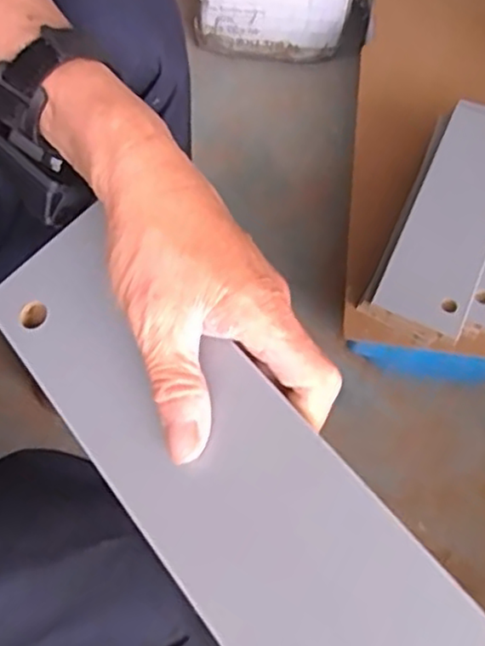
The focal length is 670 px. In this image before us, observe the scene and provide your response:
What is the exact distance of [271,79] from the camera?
3.297 ft

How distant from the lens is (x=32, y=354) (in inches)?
13.13

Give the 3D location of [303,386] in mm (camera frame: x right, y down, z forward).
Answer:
(26, 27, 293)

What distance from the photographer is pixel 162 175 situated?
293mm

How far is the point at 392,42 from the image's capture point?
0.960 metres

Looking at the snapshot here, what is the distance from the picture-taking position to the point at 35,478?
0.336 meters

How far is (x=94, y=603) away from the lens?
0.285 meters

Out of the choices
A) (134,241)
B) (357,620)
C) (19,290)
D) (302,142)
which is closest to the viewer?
(357,620)

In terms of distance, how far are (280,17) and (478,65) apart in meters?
0.286

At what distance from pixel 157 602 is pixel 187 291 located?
129mm

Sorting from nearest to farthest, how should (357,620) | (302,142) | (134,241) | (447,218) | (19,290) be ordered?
(357,620) < (134,241) < (19,290) < (447,218) < (302,142)

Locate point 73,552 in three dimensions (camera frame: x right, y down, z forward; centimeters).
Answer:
(-7.1, 9.6, 29.2)

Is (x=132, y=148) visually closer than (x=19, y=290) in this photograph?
Yes

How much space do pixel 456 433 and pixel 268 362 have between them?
21.77 inches

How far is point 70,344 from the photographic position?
1.088 feet

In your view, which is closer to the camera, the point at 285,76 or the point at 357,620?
the point at 357,620

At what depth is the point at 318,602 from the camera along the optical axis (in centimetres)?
26.6

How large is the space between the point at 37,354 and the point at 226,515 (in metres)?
0.123

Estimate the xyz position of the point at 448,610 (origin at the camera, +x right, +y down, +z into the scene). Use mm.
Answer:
(74, 103, 251)

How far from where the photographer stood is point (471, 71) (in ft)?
2.909

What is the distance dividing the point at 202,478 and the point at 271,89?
2.699 ft

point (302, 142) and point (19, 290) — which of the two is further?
point (302, 142)

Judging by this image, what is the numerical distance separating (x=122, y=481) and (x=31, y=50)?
8.01 inches
